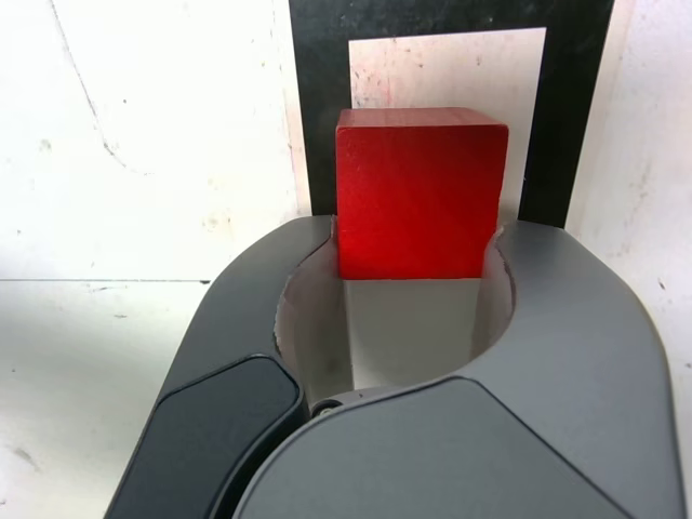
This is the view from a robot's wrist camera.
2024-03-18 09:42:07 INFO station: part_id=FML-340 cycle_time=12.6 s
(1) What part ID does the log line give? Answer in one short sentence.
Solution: The part ID is FML-340.
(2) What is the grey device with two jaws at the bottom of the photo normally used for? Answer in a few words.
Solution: Grasping and moving objects
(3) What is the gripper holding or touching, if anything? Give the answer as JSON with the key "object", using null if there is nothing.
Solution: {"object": "red block"}
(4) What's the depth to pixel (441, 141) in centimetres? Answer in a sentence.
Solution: From the lens, pixel (441, 141) is about 11.0 cm away.
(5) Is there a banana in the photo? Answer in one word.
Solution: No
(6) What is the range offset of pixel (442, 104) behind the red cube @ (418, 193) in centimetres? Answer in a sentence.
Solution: Seen from the camera, pixel (442, 104) lies further off than the red cube @ (418, 193) by about 2.7 cm.
